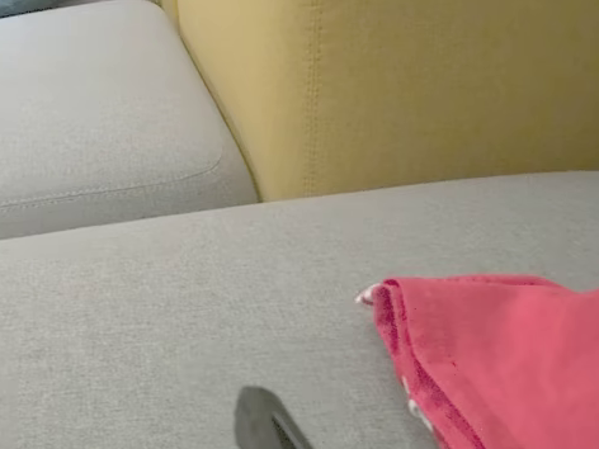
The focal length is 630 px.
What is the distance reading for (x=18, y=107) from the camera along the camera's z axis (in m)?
0.762

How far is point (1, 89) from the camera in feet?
2.790

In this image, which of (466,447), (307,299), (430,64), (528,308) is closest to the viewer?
(466,447)

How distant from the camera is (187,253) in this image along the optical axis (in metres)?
0.408

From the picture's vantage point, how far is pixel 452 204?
1.587ft

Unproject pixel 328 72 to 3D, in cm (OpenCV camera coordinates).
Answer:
(1.9, -12.3, 58.8)

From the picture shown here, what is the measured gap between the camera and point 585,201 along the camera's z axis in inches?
19.36

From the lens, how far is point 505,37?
23.45 inches

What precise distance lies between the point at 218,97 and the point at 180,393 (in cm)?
69.6

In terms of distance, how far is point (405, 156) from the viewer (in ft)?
2.041

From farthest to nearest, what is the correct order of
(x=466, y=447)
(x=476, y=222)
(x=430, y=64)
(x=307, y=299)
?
(x=430, y=64)
(x=476, y=222)
(x=307, y=299)
(x=466, y=447)

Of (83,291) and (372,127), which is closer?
(83,291)

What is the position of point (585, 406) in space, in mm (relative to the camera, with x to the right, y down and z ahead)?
(96, 64, 242)

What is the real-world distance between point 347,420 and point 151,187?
42.2cm

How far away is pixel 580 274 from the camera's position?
38.7 centimetres

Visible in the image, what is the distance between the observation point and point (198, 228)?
1.471ft

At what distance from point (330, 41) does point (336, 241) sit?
0.221 meters

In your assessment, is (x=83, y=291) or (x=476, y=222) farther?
(x=476, y=222)

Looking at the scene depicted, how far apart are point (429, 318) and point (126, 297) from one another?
166 millimetres

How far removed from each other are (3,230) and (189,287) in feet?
1.084

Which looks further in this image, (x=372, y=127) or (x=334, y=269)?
(x=372, y=127)

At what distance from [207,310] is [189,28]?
0.997 metres

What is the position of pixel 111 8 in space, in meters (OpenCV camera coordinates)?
(-0.410, -0.478, 1.434)
